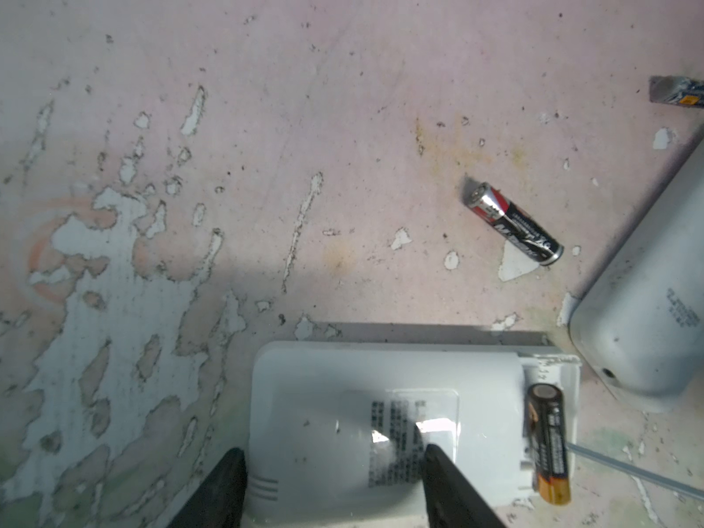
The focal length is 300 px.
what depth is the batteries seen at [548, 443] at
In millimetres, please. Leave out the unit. 106
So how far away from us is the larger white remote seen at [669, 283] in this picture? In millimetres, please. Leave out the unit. 132
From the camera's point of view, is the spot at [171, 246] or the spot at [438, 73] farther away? spot at [438, 73]
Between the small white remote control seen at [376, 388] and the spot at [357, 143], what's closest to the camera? small white remote control seen at [376, 388]
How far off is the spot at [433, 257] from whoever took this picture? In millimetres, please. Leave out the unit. 121
